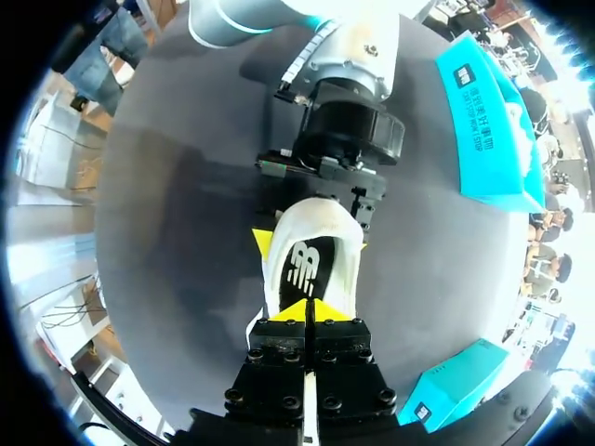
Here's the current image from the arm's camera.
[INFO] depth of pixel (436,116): 10.8 inches
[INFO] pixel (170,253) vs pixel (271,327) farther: Pixel (170,253)
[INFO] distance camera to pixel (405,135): 10.2 inches
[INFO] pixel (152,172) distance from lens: 7.5 inches
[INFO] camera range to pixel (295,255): 7.6 inches
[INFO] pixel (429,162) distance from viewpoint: 10.7 inches
